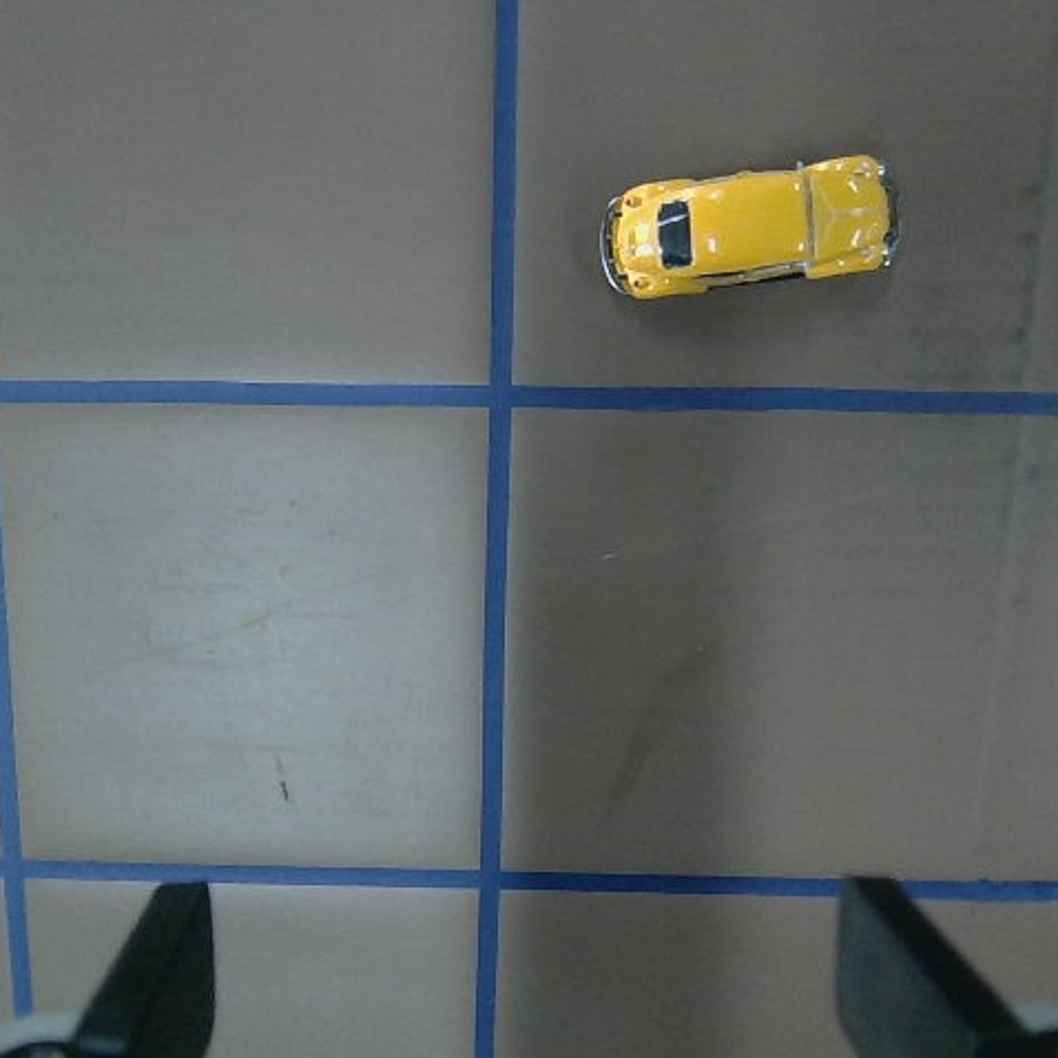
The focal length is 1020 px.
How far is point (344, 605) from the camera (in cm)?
48.9
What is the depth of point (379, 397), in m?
0.47
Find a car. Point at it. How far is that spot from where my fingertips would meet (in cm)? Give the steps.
Where the fingertips would meet: pixel (531, 898), depth: about 16.0 cm
Car: pixel (676, 237), depth: about 42.0 cm
Ahead = object depth - fingertip depth = 42.0 - 16.0 = 26.0 cm
Right of the fingertips: about 7.8 cm
Down from the fingertips: about -17.7 cm
Distance = sqrt(ahead^2 + right^2 + down^2) = sqrt(26.0^2 + 7.8^2 + (-17.7)^2) = 32.4 cm
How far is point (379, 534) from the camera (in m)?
0.48
